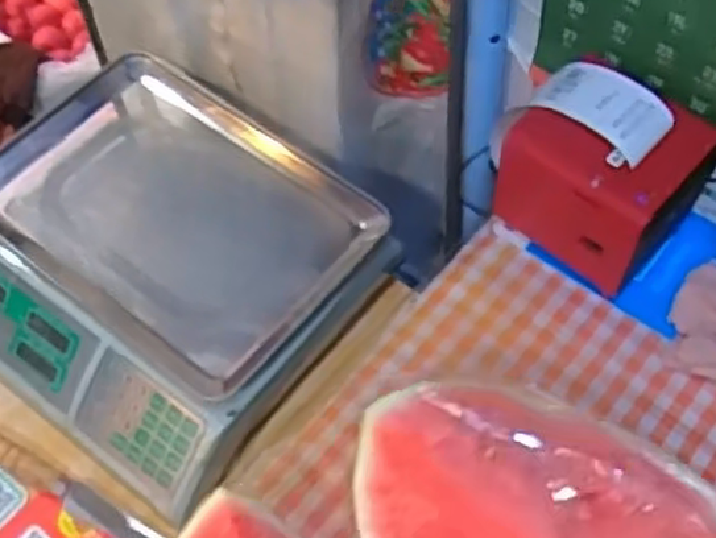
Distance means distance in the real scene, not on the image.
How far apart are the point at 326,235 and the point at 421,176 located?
19.0 centimetres

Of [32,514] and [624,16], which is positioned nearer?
[624,16]

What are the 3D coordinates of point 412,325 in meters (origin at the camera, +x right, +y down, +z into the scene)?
(0.042, 0.043, 0.734)

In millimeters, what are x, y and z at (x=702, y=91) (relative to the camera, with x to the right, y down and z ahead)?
(255, -131, 695)

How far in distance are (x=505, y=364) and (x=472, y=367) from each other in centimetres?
2.5

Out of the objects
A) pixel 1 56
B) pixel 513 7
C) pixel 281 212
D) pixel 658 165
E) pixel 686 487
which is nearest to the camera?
pixel 686 487

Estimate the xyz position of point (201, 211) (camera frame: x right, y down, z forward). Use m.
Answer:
(-0.143, -0.052, 0.868)

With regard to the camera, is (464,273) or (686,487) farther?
(464,273)

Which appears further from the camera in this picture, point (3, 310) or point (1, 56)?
point (1, 56)

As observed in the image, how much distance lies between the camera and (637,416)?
689 millimetres

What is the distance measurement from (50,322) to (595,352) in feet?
1.544

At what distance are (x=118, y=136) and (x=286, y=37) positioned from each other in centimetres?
18.7

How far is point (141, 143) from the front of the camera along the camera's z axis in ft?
2.887

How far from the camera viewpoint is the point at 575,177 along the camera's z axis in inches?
26.21

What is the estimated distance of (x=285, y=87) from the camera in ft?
2.941

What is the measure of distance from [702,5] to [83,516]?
645 millimetres

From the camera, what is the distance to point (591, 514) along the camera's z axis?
51.2cm

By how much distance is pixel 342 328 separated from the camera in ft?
2.887

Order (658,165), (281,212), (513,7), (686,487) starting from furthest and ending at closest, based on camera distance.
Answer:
(281,212)
(513,7)
(658,165)
(686,487)

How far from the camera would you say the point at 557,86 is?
0.697 meters

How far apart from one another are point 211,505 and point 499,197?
1.098ft

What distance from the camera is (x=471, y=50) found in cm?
78.4

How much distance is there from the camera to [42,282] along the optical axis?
32.92 inches
